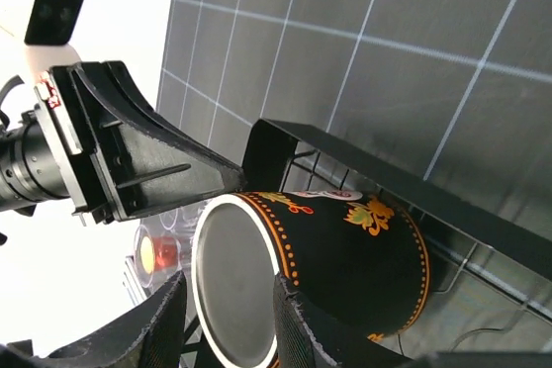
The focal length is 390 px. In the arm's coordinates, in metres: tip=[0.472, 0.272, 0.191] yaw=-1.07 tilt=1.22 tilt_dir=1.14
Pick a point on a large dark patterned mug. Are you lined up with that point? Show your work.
Large dark patterned mug: at (346, 245)
Spot straight below the gripper: (465, 258)
Error right in the image: about -0.014 m
Error up in the image: about 0.010 m
Image right, in the arm's axes = (cos(yaw), sin(yaw)) = (cos(-1.07), sin(-1.07)) = (0.480, -0.877)
Image up, in the arm's axes = (-sin(yaw), cos(yaw)) = (0.877, 0.480)
Move = error right * image right + error up * image up = -0.014 * (0.480, -0.877) + 0.010 * (0.877, 0.480) = (0.002, 0.017) m
Goal = tip + move = (0.472, 0.272) + (0.002, 0.017) = (0.474, 0.289) m
Distance to move = sqrt(0.002^2 + 0.017^2) = 0.017 m
Lined up (within 0.02 m)? 0.017 < 0.02, so yes
